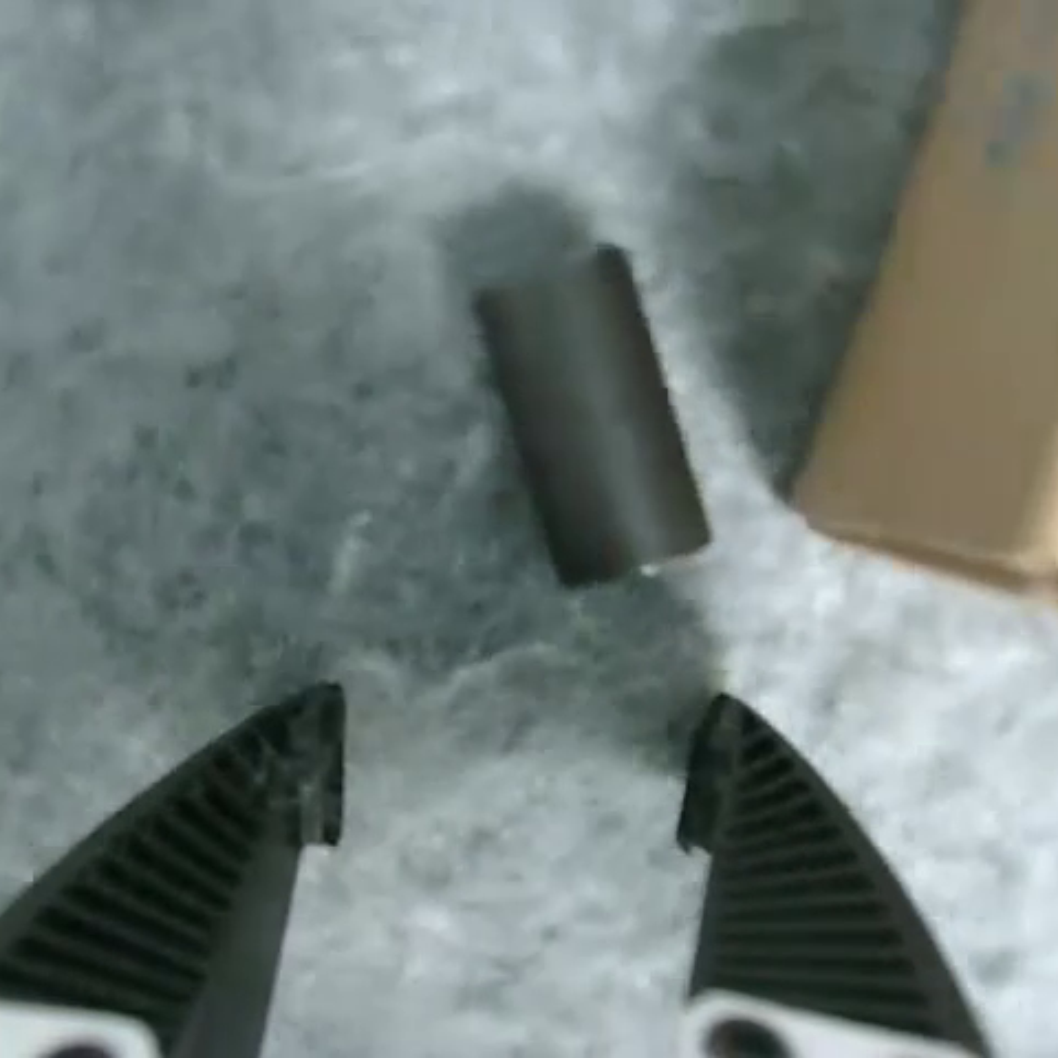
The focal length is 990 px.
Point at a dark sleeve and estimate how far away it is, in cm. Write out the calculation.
Location: (589, 411)
Endpoints: (546, 276), (636, 569)
Apparent size = sqrt((636 - 546)^2 + (569 - 276)^2) = 307 px
Actual size ≈ 3.3 cm
Distance from the camera = focal length * actual size / apparent size = 990 * 3.3 / 307 = 10.6 cm
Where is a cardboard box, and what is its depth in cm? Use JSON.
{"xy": [981, 331], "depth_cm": 8.7}
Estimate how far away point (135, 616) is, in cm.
12.4
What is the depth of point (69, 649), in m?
0.124
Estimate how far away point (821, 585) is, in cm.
11.7
